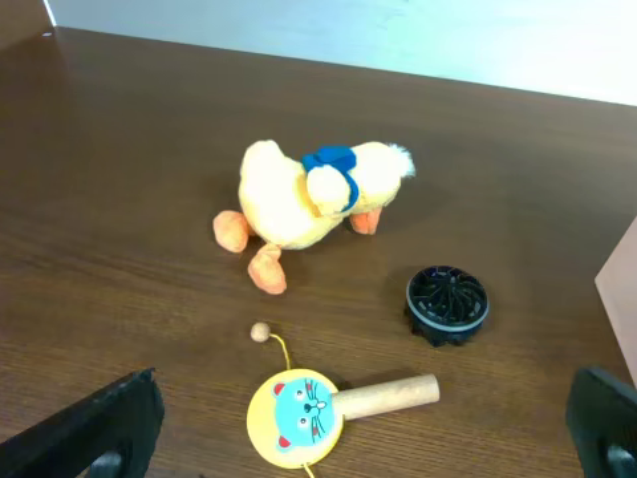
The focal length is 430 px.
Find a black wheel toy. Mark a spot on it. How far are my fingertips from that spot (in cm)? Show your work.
Where the fingertips would meet: at (363, 392), depth: about 9.5 cm
Black wheel toy: at (446, 304), depth: about 26.7 cm
Forward = object depth - fingertip depth = 26.7 - 9.5 = 17.2 cm
Right of the fingertips: about 4.9 cm
Down from the fingertips: about 0.6 cm
Straight-line distance = sqrt(forward^2 + right^2 + down^2) = sqrt(17.2^2 + 4.9^2 + 0.6^2) = 17.9 cm
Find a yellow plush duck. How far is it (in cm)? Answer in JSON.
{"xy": [303, 198], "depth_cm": 28.0}
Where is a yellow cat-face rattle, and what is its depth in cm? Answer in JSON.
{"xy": [297, 412], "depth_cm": 22.0}
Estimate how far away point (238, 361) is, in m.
0.252
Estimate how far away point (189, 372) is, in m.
0.244
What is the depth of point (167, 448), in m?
0.214
